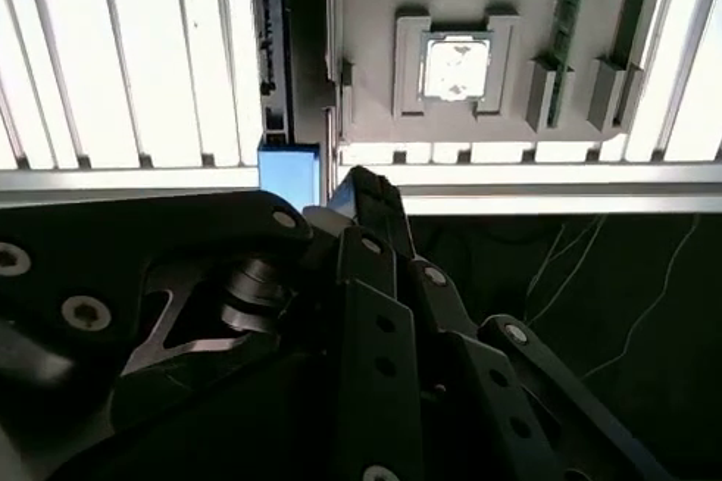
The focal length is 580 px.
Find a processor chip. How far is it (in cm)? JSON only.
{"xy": [455, 62], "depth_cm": 31.0}
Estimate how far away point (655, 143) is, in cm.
35.2
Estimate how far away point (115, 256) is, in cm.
8.3
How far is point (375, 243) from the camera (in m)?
0.13
